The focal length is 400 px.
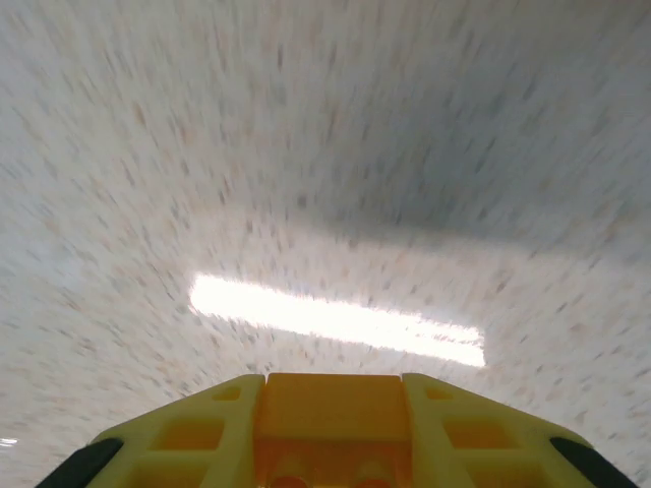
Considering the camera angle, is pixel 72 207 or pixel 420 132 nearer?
pixel 420 132

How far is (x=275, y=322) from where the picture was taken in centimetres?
16.1

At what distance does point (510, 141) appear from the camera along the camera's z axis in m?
0.127

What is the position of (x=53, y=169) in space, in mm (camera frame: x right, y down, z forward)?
(-110, -32, 159)

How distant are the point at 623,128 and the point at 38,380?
0.262 metres

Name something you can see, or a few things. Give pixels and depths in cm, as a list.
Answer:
- table (336, 153): 13.8 cm
- blurred orange brick (331, 407): 8.0 cm

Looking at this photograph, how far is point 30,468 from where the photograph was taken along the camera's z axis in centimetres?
21.0

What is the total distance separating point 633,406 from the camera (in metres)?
0.144

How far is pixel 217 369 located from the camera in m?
0.172

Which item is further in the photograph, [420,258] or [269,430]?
[420,258]

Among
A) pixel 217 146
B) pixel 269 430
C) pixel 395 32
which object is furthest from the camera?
pixel 217 146

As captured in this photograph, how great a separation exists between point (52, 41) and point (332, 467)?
0.170m

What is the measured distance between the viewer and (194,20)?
5.26 inches

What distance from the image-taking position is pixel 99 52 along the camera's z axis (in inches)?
5.61

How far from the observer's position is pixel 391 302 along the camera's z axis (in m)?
0.149

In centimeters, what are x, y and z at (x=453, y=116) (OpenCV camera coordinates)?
(4.1, -4.2, 12.8)

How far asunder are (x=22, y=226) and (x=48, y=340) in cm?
5.5
